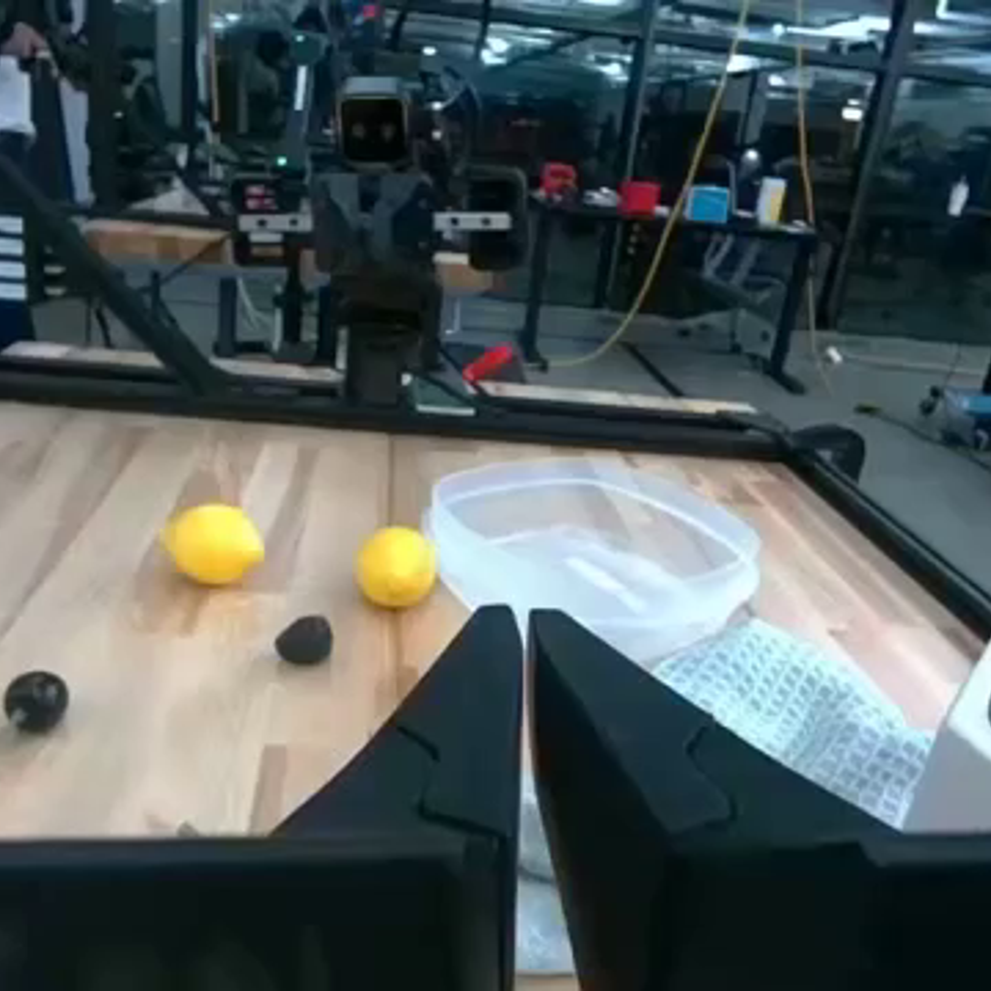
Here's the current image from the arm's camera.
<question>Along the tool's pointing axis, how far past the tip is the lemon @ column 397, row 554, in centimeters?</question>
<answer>Roughly 33.2 cm</answer>
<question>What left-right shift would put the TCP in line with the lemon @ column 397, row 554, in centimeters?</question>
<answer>Left by 4.2 cm</answer>
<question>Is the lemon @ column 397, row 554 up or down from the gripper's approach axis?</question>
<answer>Down</answer>
